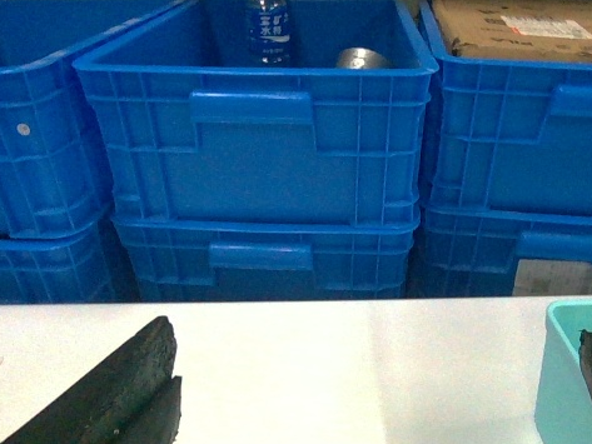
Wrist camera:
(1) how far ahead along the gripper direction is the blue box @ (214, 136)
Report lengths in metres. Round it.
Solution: 0.35 m
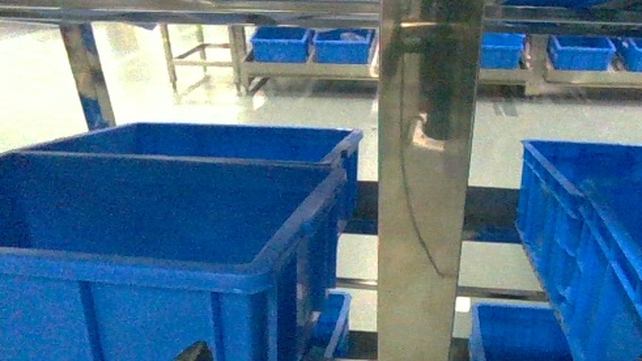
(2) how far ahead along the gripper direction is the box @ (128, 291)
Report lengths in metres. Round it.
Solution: 0.23 m
